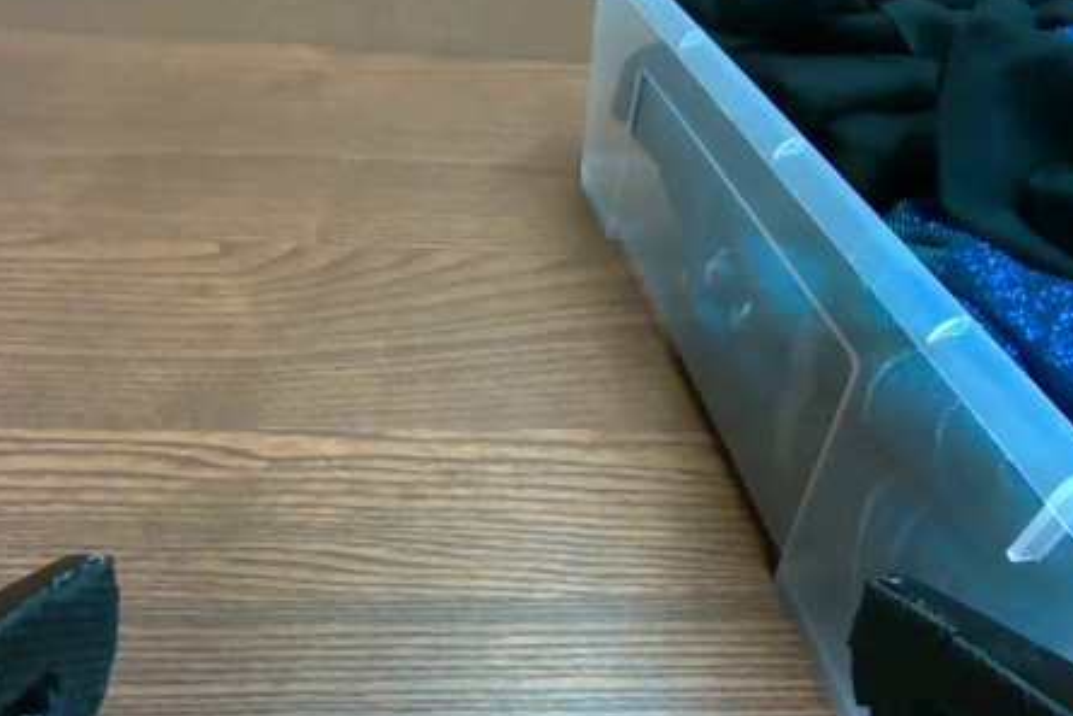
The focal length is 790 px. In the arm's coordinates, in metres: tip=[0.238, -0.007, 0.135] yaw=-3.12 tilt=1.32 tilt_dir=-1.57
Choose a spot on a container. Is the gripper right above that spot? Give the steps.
Container: at (919, 471)
Spot straight below the gripper: below the picture
Error right in the picture ≈ 0.112 m
Error up in the picture ≈ 0.072 m
Picture right, in the arm's axes = (cos(yaw), sin(yaw)) = (cos(-3.12), sin(-3.12)) = (-1.000, -0.022)
Picture up, in the arm's axes = (-sin(yaw), cos(yaw)) = (0.022, -1.000)
Move = error right × picture right + error up × picture up = 0.112 × (-1.000, -0.022) + 0.072 × (0.022, -1.000) = (-0.110, -0.074) m
New position = tip + move = (0.238, -0.007) + (-0.110, -0.074) = (0.128, -0.081) m
Length of the move = √((-0.110)² + (-0.074)²) = 0.133 m
Lined up (within 0.02 m)? 0.133 ≥ 0.02, so no
